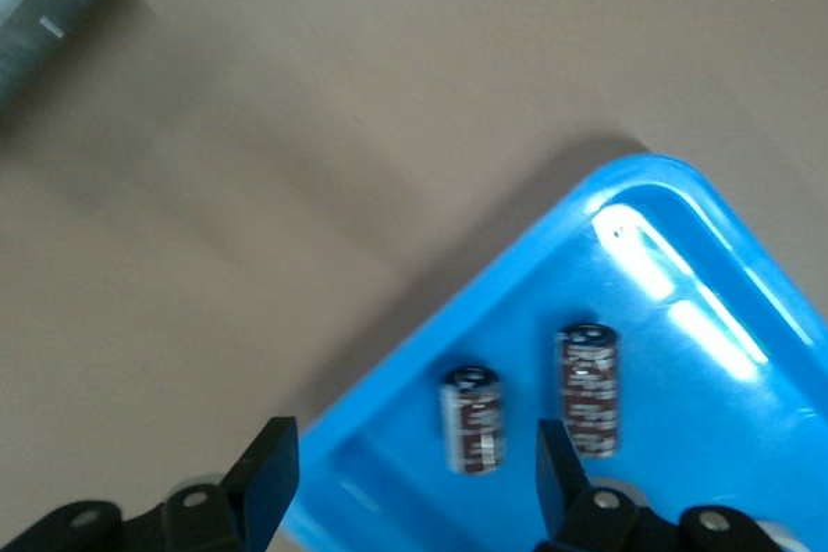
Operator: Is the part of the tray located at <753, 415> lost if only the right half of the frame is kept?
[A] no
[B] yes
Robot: [A]
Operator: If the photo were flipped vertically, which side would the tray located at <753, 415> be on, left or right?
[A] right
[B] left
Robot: [A]
